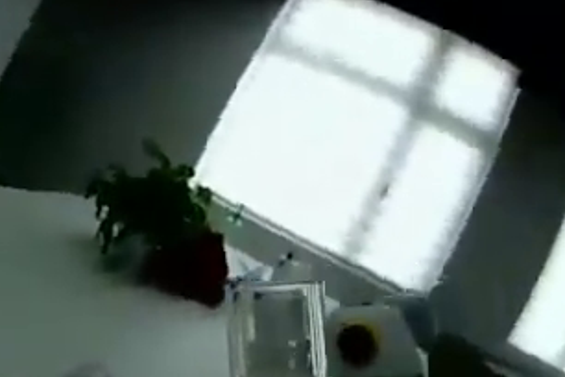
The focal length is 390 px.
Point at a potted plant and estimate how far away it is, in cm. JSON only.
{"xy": [152, 209], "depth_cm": 103.6}
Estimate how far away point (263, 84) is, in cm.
260.5
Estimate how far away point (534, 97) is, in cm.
216.1
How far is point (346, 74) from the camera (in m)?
2.494
